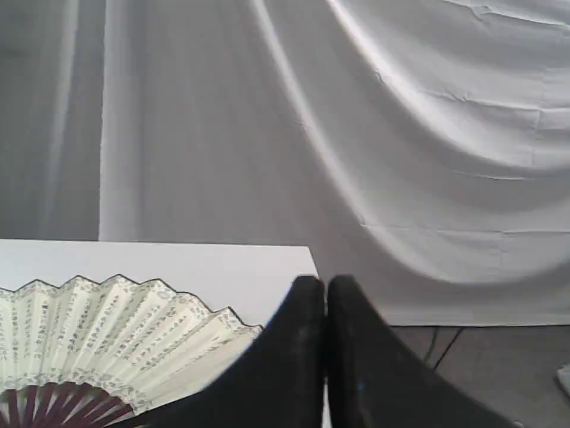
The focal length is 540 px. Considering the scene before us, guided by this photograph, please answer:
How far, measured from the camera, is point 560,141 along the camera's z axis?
5.970ft

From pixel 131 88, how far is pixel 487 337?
1.551m

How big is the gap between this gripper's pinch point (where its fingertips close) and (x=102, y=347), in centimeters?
60.5

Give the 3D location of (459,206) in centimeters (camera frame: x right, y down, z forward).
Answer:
(60.9, -2.5, 185.1)

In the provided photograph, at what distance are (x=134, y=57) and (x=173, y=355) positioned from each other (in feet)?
3.350

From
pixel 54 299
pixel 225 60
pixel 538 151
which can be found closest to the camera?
pixel 54 299

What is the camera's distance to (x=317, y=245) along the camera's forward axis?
5.920 feet

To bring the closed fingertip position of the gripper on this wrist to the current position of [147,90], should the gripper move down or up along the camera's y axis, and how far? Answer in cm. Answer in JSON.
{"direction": "up", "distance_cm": 36.4}

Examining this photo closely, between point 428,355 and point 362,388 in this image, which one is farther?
point 428,355

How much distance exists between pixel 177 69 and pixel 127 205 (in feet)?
1.412

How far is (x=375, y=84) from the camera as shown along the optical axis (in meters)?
1.606

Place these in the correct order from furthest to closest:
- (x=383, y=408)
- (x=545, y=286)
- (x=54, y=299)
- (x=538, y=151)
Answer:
(x=545, y=286) > (x=538, y=151) > (x=54, y=299) > (x=383, y=408)

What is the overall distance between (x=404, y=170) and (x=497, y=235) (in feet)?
1.602

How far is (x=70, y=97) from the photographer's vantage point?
4.882 ft

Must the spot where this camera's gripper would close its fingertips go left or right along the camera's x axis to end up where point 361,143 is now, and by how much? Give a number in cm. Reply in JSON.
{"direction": "right", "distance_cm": 23.2}

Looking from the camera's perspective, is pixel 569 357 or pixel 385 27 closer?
pixel 385 27

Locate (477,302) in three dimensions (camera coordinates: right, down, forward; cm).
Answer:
(74.1, 34.0, 206.2)

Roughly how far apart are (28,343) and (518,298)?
1893mm

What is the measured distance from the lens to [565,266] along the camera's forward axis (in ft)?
6.845

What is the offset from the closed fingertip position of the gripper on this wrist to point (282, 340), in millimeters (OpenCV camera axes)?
(-9, -3, -35)

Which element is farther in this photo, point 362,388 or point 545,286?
point 545,286

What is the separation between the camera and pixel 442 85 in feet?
5.420

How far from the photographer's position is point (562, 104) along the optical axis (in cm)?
175.8

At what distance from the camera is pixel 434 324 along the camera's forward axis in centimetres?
206.2

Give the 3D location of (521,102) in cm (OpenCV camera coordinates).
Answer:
(78.1, -36.8, 172.8)

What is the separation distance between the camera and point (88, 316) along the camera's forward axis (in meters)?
0.718

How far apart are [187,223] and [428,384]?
5.405 ft
